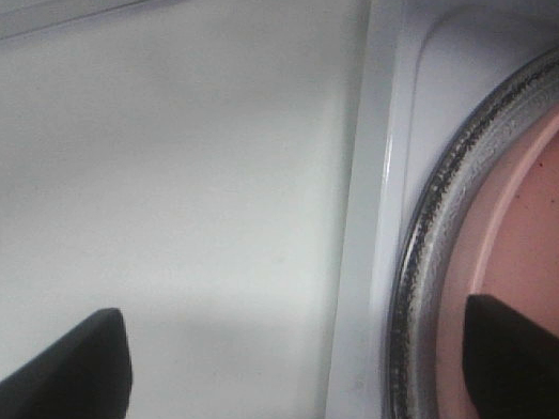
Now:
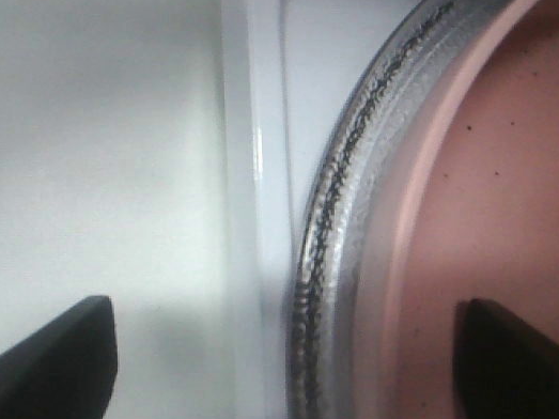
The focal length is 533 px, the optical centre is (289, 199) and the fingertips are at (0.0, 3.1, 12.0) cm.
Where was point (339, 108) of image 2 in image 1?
[446, 135]
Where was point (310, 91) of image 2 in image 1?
[430, 117]
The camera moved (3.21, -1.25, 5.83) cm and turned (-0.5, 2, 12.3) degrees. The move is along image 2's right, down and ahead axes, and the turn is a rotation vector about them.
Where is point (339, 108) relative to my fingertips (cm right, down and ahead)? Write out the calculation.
In image 1: (446, 135)
Lens distortion: small
With the camera's turn undone = (446, 135) rotated by (0.5, -2, -12.3) degrees = (409, 101)
Parallax in x = 409 − 339 = 70 px
Pixels from centre = 409 − 289 = 120 px
Depth = (focal length × move right − pixels from centre × move ahead) / parallax = (533 × 3.21 − 120 × 5.83) / 70 = (1710.93 − 699.6) / 70 = 1011.33 / 70 = 14.4 cm
Right of the camera = (x − centre x) × depth / focal length = (339 − 289) × 14.4 / 533 = 1.4 cm
Down from the camera = (y − centre y) × depth / focal length = (108 − 199) × 14.4 / 533 = -2.5 cm
Offset = (right, down, depth) − fingertips = (1.4, -2.5, 14.4) − (0.0, 3.1, 12.0) = (1.4, -5.6, 2.4) cm
Would closing now pinch that exact spot? no
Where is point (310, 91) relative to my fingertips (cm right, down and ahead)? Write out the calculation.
In image 1: (430, 117)
Lens distortion: small
With the camera's turn undone = (430, 117) rotated by (0.5, -2, -12.3) degrees = (390, 87)
Parallax in x = 390 − 310 = 80 px
Pixels from centre = 390 − 289 = 101 px
Depth = (focal length × move right − pixels from centre × move ahead) / parallax = (533 × 3.21 − 101 × 5.83) / 80 = (1710.93 − 588.83) / 80 = 1122.1 / 80 = 14.0 cm
Right of the camera = (x − centre x) × depth / focal length = (310 − 289) × 14.0 / 533 = 0.6 cm
Down from the camera = (y − centre y) × depth / focal length = (91 − 199) × 14.0 / 533 = -2.8 cm
Offset = (right, down, depth) − fingertips = (0.6, -2.8, 14.0) − (0.0, 3.1, 12.0) = (0.6, -5.9, 2.0) cm
Would closing now pinch that exact spot? no
